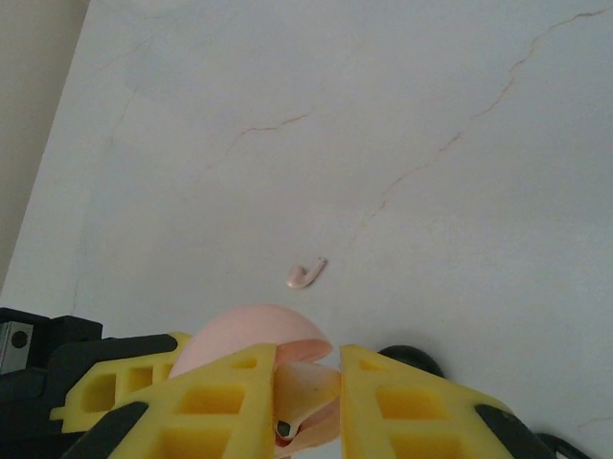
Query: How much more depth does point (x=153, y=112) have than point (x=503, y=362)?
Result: It's 23.0 cm farther away.
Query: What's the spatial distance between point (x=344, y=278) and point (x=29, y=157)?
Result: Estimated: 61.4 cm.
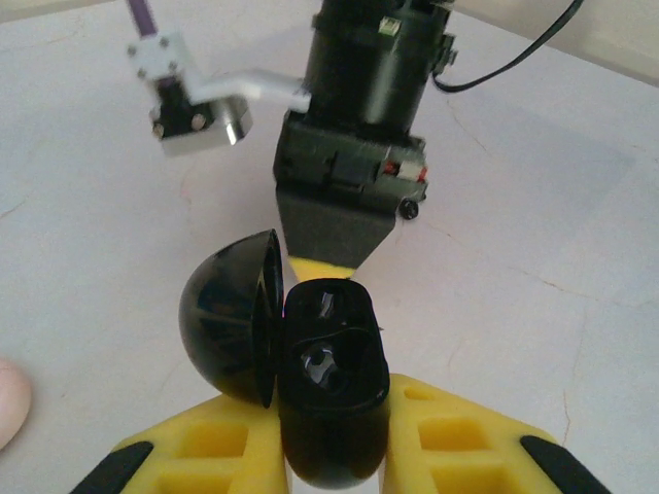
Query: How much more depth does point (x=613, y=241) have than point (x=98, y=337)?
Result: It's 9.9 cm farther away.
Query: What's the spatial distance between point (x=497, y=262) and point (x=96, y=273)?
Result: Estimated: 26.1 cm.
